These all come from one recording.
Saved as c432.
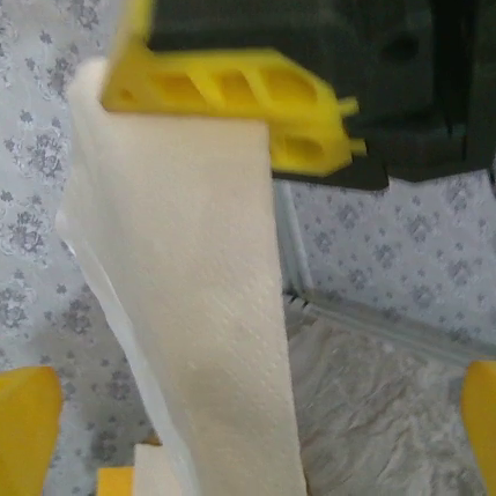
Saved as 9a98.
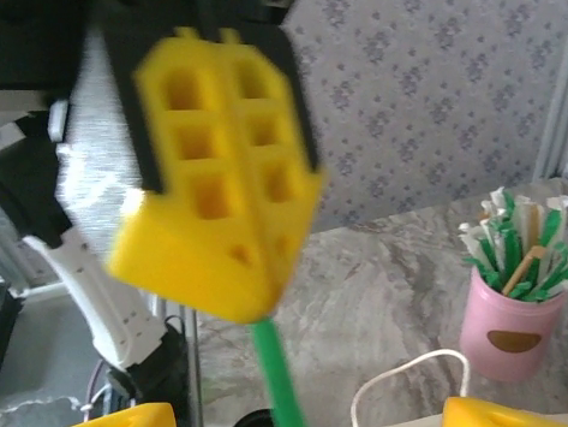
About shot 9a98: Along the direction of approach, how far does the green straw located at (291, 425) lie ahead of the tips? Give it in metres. 0.024 meters.
